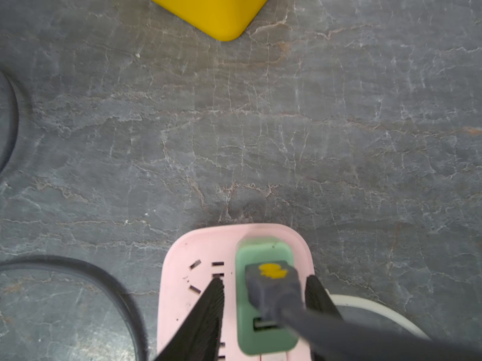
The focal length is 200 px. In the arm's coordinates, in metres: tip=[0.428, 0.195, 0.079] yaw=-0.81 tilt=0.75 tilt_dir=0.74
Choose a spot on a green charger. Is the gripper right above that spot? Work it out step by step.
Green charger: at (255, 335)
Going straight down, the gripper lands at: (260, 271)
Gap right in the image: about -0.002 m
Gap up in the image: about -0.016 m
Image right, in the arm's axes = (cos(yaw), sin(yaw)) = (cos(-0.81), sin(-0.81)) = (0.689, -0.724)
Image up, in the arm's axes = (-sin(yaw), cos(yaw)) = (0.724, 0.689)
Move = gap right * image right + gap up * image up = -0.002 * (0.689, -0.724) + (-0.016) * (0.724, 0.689) = (-0.013, -0.010) m
New position = tip + move = (0.428, 0.195) + (-0.013, -0.010) = (0.415, 0.185) m
Distance to move = sqrt((-0.013)^2 + (-0.010)^2) = 0.016 m
Lined up (within 0.02 m)? 0.016 < 0.02, so yes
